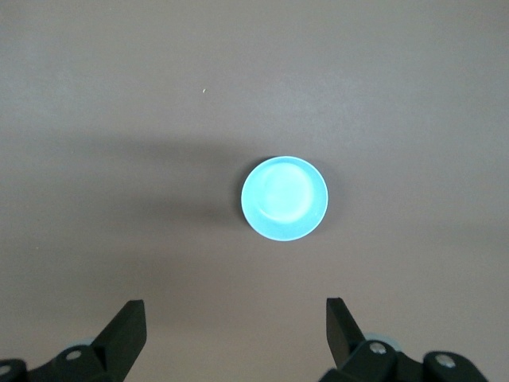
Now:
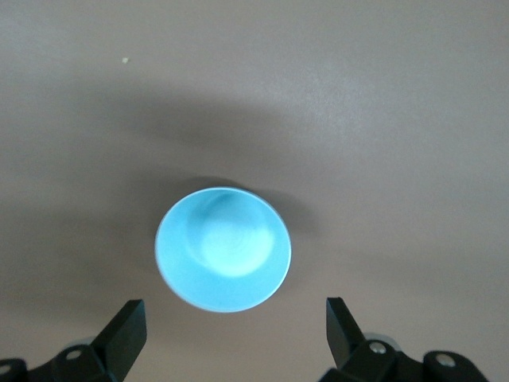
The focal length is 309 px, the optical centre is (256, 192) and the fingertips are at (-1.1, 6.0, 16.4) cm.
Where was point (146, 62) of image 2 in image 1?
[217, 89]
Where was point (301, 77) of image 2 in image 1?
[315, 84]
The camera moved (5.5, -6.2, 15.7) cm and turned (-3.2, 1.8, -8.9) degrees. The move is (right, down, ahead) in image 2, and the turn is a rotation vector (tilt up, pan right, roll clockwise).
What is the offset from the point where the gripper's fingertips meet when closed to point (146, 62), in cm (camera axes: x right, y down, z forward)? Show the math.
Match in image 1: (217, 89)
Lens distortion: small
Corrected for the turn = (217, 89) rotated by (3.2, -1.8, 8.9) degrees = (224, 63)
Parallax in x = 224 - 146 = 78 px
Pixels from centre = 224 - 256 = -32 px
Depth = (focal length * move right - pixels from centre * move ahead) / parallax = (309 * 5.5 - (-32) * 15.7) / 78 = (1699.5 - (-502.4)) / 78 = 2201.9 / 78 = 28.2 cm
Right of the camera = (x - centre x) * depth / focal length = (146 - 256) * 28.2 / 309 = -10.0 cm
Down from the camera = (y - centre y) * depth / focal length = (62 - 192) * 28.2 / 309 = -11.9 cm
From the fingertips = (right, down, depth) - fingertips = (-10.0, -11.9, 28.2) - (-1.1, 6.0, 16.4) = (-8.9, -17.9, 11.8) cm
If I closed now, would that point be between the fingertips? no
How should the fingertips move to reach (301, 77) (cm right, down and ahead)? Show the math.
Match in image 1: (315, 84)
Lens distortion: small
Corrected for the turn = (315, 84) rotated by (3.2, -1.8, 8.9) degrees = (324, 75)
Parallax in x = 324 - 301 = 23 px
Pixels from centre = 324 - 256 = 68 px
Depth = (focal length * move right - pixels from centre * move ahead) / parallax = (309 * 5.5 - 68 * 15.7) / 23 = (1699.5 - 1067.6) / 23 = 631.9 / 23 = 27.5 cm
Right of the camera = (x - centre x) * depth / focal length = (301 - 256) * 27.5 / 309 = 4.0 cm
Down from the camera = (y - centre y) * depth / focal length = (77 - 192) * 27.5 / 309 = -10.2 cm
From the fingertips = (right, down, depth) - fingertips = (4.0, -10.2, 27.5) - (-1.1, 6.0, 16.4) = (5.1, -16.2, 11.1) cm
If I closed now, would that point be between the fingertips? no
